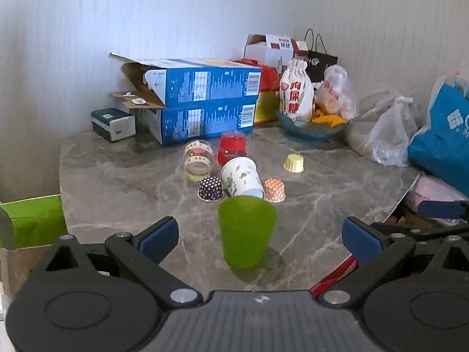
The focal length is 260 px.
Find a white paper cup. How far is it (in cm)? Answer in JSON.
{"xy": [239, 174], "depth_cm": 45.1}
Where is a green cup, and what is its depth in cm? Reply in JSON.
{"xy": [246, 218], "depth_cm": 33.4}
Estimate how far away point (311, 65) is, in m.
1.07
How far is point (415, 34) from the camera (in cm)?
81.4
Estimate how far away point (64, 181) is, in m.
0.44
